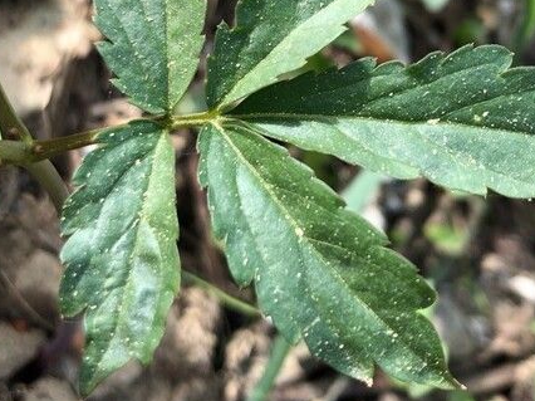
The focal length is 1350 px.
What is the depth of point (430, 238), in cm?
28.6
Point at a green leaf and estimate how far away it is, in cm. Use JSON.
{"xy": [437, 121], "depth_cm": 19.0}
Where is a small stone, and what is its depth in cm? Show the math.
Position in the image: (40, 283)
Opposite edges: (37, 250), (45, 318)
Span in pixels = √((45 - 37)² + (318 - 250)²) = 68 px
Actual span ≈ 1.2 cm
Depth = focal length · actual span / span in pixels = 1350 · 1.2 / 68 = 23.8 cm
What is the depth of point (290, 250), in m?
0.184
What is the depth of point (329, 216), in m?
0.185
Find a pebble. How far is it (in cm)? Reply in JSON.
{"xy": [6, 351], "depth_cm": 23.0}
